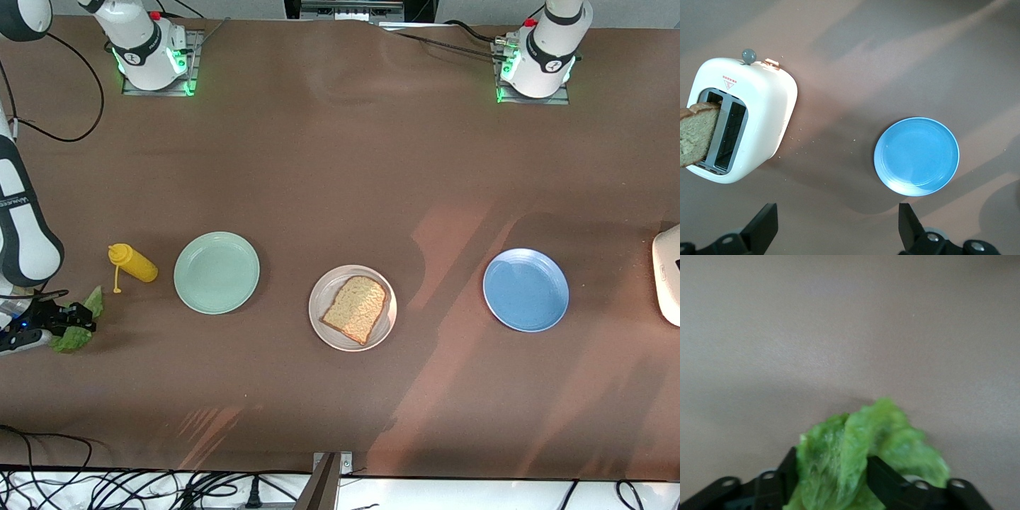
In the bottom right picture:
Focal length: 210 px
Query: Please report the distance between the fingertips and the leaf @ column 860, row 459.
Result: 2 inches.
